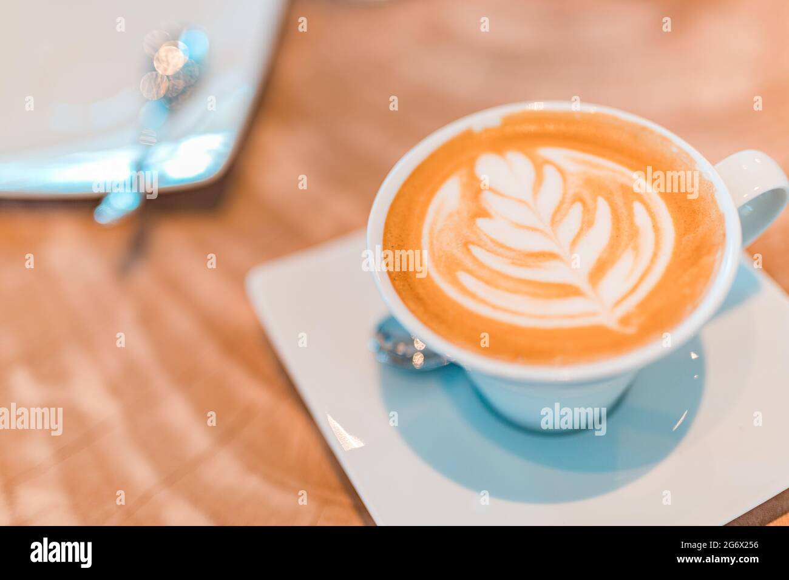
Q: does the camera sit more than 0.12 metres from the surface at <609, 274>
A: Yes.
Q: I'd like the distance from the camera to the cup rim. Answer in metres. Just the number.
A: 0.261
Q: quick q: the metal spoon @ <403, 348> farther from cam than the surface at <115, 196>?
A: No.
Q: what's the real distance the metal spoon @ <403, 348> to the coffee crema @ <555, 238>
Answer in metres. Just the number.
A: 0.059
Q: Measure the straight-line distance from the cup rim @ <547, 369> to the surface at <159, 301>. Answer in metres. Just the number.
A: 0.155
